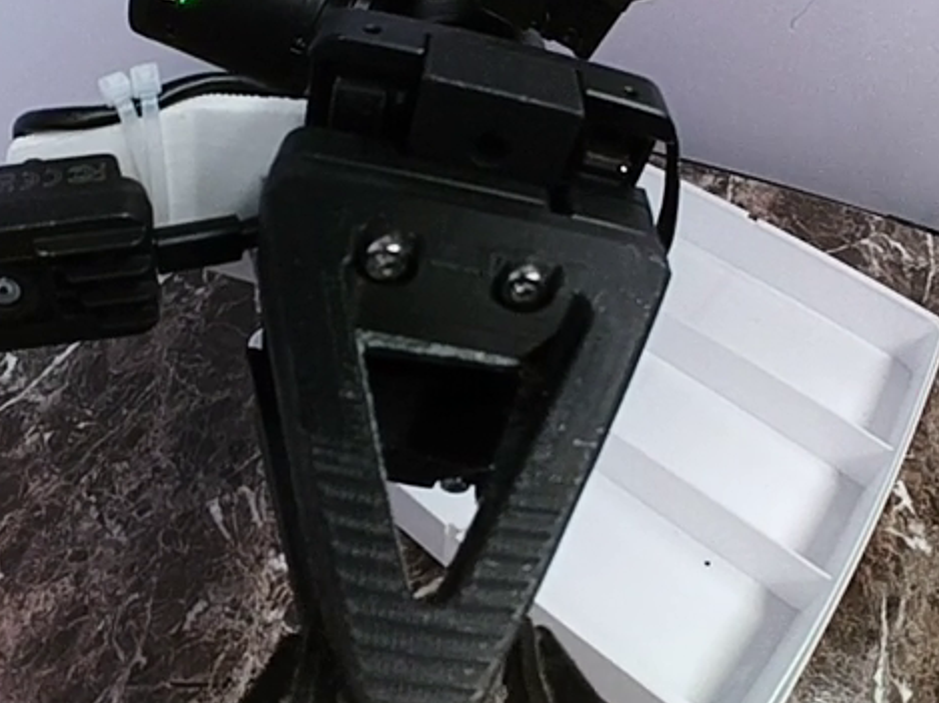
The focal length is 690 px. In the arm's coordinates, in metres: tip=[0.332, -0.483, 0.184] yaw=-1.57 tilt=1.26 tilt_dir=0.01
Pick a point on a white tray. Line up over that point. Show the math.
White tray: at (759, 383)
Going straight down, the gripper lands at: (418, 659)
Offset right in the image ≈ 0.164 m
Offset up in the image ≈ 0.166 m
Image right, in the arm's axes = (cos(yaw), sin(yaw)) = (cos(-1.57), sin(-1.57)) = (0.001, -1.000)
Image up, in the arm's axes = (-sin(yaw), cos(yaw)) = (1.000, 0.001)
Move = offset right · image right + offset up · image up = 0.164 · (0.001, -1.000) + 0.166 · (1.000, 0.001) = (0.166, -0.164) m
Target = tip + move = (0.332, -0.483) + (0.166, -0.164) = (0.498, -0.647) m
Length of the move = √(0.166² + (-0.164)²) = 0.233 m
Lined up before moving (within 0.02 m)? 0.233 ≥ 0.02, so no
